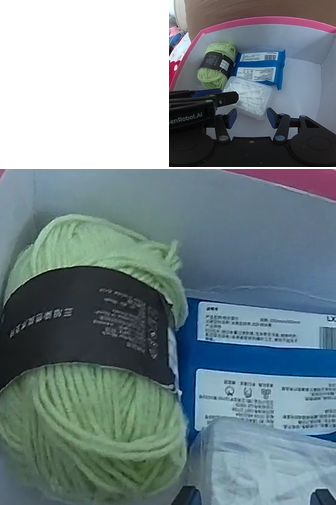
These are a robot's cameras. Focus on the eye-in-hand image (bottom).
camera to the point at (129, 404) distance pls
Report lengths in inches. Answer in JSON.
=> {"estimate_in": 5.9}
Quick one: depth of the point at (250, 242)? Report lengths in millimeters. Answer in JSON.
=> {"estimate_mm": 210}
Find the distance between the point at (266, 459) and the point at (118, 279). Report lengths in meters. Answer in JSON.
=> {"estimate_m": 0.096}
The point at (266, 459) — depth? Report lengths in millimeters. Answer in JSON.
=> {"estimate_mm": 188}
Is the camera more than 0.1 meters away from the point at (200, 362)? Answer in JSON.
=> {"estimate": true}
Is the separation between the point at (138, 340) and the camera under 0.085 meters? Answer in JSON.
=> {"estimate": false}
